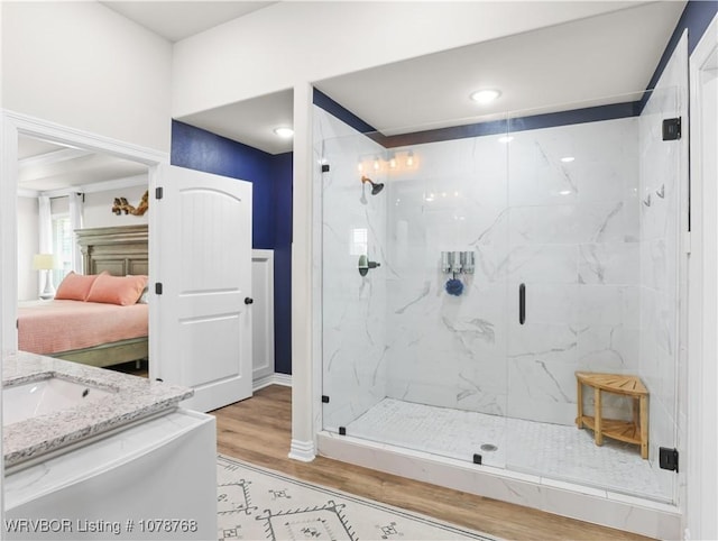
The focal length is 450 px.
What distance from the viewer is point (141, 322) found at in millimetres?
4750

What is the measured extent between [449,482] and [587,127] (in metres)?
2.48

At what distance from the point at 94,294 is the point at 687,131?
18.3ft

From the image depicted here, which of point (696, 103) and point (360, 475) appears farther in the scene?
point (360, 475)

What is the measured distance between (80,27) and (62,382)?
7.96 ft

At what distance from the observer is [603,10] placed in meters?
2.10

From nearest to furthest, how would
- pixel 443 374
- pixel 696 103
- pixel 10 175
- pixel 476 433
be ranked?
pixel 696 103, pixel 10 175, pixel 476 433, pixel 443 374

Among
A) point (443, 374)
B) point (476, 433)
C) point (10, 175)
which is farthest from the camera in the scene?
point (443, 374)

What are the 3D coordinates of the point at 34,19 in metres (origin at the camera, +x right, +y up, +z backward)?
(-1.88, 1.45, -2.61)

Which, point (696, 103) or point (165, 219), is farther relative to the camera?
point (165, 219)

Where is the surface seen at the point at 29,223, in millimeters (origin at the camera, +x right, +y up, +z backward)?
(-5070, 717, -6949)

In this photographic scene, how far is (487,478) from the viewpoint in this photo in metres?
2.35

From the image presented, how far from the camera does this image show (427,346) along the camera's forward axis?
3574 millimetres

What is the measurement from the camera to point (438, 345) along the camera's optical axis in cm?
355

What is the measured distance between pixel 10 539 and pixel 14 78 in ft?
8.67

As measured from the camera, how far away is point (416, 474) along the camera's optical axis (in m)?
2.52

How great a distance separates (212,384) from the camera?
3633 mm

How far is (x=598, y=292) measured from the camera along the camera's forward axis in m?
3.06

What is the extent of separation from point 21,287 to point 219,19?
5904mm

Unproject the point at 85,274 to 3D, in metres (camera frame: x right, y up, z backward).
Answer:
(-3.81, -0.05, -6.30)

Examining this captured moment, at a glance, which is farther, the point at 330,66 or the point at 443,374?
the point at 443,374

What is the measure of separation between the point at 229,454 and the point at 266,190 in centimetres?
257

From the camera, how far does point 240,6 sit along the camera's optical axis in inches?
117
